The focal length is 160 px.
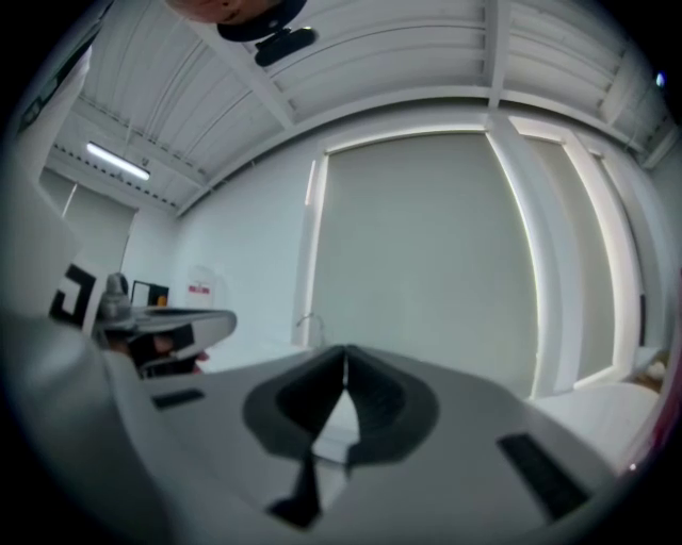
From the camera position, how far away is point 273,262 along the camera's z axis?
1.16 metres

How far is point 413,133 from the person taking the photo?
1083 mm

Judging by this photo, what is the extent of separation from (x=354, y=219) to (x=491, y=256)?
3.094 feet

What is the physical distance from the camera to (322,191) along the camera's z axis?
4.342 ft

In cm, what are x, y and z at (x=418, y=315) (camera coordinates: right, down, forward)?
(42.7, 26.7, 86.7)

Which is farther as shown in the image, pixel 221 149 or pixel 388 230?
pixel 221 149

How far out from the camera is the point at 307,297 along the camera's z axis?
112.4 centimetres

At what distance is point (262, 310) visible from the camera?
1.10 meters

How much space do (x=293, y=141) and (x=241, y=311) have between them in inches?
72.66

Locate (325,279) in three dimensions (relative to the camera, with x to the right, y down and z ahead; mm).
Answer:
(-135, 69, 1140)

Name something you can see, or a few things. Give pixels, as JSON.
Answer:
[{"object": "faucet", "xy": [309, 316]}]

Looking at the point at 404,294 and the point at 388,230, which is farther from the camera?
the point at 388,230

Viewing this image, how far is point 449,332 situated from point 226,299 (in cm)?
179.8

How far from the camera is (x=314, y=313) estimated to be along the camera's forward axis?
111.2 cm

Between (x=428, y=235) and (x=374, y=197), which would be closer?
(x=428, y=235)

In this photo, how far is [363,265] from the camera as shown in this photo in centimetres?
105.6

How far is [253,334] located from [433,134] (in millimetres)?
2231

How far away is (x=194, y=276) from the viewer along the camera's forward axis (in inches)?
47.17
